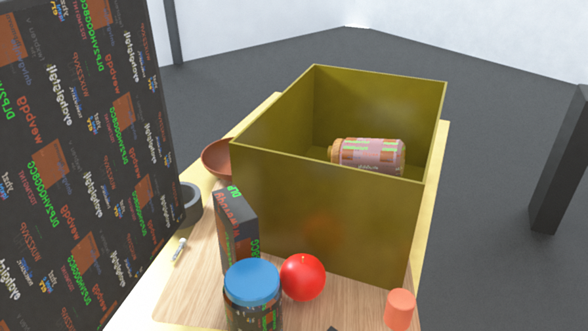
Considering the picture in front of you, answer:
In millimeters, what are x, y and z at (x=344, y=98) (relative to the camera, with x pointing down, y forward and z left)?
(-159, 955, -119)

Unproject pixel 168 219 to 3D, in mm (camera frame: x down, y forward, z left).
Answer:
(83, 619, 193)

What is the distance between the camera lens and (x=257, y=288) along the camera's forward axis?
1.673 ft

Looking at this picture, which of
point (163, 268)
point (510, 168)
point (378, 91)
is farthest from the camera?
point (510, 168)

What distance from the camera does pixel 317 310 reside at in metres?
0.632

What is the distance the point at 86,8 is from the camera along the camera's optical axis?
1.308 feet

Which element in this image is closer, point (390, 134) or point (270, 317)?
point (270, 317)

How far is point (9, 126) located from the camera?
335 mm

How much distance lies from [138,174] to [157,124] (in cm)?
7.5

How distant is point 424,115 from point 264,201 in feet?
1.469

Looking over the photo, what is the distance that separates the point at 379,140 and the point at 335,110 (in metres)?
0.325

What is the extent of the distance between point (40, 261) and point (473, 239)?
5.990 ft

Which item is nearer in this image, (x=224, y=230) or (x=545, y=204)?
(x=224, y=230)

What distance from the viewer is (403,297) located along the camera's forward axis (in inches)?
23.32

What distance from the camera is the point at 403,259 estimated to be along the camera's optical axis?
2.034 ft

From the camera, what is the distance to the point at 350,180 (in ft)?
1.912

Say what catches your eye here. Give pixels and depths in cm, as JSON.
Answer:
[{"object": "bolt", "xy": [182, 244], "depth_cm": 73.9}, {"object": "jar", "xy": [252, 296], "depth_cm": 50.0}, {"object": "cylinder", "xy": [399, 309], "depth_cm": 57.6}, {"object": "box", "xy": [235, 227], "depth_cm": 53.9}]

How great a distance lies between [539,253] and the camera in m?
1.778
